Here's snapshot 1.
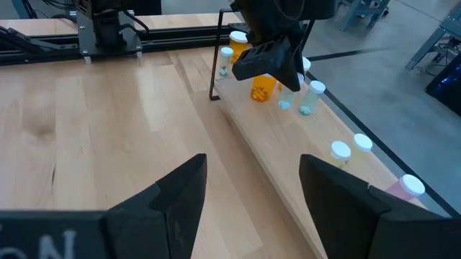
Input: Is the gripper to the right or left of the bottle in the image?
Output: left
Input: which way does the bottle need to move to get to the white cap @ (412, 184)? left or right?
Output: right
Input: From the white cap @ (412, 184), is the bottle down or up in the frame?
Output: up
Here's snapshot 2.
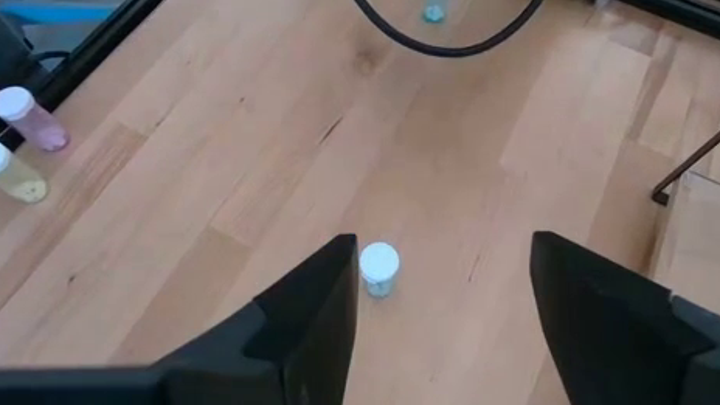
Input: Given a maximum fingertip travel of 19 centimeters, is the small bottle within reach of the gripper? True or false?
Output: false
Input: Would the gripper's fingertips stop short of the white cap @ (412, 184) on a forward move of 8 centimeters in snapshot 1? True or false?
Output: true
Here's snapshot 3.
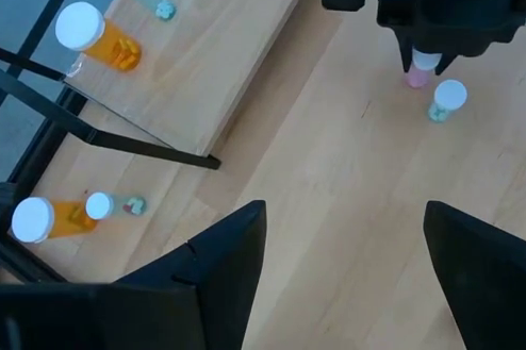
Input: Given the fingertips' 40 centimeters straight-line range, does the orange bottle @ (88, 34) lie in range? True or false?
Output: true
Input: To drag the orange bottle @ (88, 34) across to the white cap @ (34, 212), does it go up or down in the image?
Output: down
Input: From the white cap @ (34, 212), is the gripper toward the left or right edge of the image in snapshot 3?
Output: right
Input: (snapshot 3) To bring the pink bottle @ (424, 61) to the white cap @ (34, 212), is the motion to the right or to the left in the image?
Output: left
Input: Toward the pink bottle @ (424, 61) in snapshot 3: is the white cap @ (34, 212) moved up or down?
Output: up
